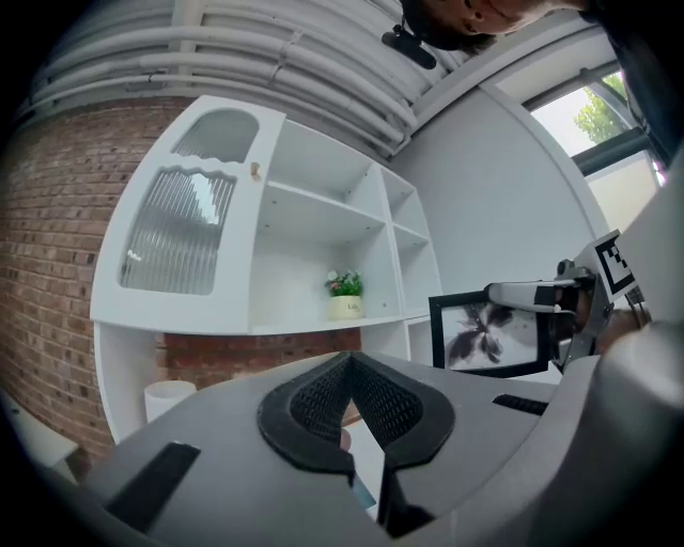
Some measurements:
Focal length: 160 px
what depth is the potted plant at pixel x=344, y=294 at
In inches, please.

21.6 inches

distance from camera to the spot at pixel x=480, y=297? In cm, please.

15.2 centimeters

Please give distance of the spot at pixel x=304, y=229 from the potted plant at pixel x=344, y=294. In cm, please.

26.3 centimeters

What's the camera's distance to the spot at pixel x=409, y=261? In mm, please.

759 millimeters

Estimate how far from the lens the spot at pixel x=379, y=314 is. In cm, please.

52.4 centimeters

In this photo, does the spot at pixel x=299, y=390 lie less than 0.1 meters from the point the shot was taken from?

yes

